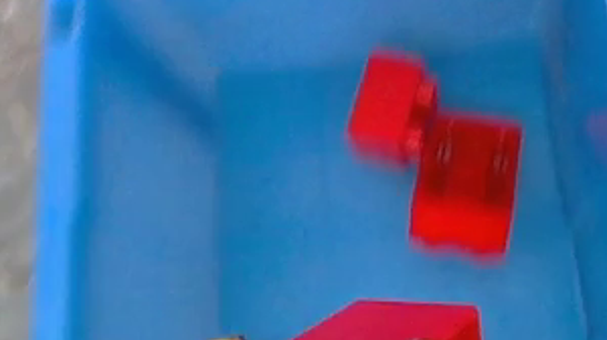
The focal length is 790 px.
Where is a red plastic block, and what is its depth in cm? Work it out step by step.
Pixel: (464, 195)
Endpoints: (457, 247), (473, 118)
Apparent size = √((473 − 457)² + (247 − 118)²) = 130 px
True size ≈ 4.4 cm
Distance from the camera = focal length × true size ÷ apparent size = 790 × 4.4 ÷ 130 = 26.7 cm
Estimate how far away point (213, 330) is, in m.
0.273
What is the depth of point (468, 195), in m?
0.259
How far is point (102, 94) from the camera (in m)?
0.211
